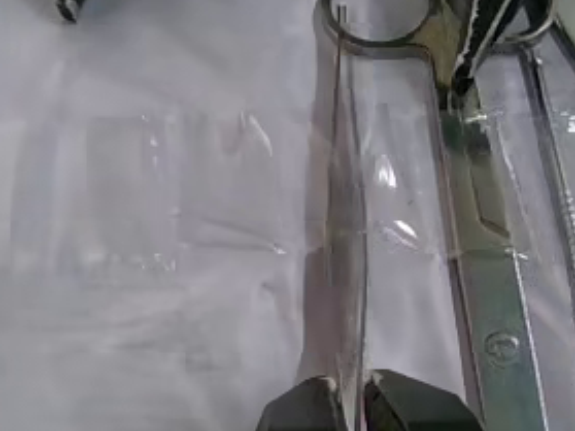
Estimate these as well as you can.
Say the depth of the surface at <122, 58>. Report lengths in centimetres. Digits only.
16.1
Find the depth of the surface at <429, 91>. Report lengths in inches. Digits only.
6.0
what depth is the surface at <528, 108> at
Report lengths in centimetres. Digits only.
14.8
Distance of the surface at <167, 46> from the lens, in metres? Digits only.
0.163
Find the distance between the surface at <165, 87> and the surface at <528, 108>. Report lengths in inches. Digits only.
2.6
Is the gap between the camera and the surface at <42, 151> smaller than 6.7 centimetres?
no
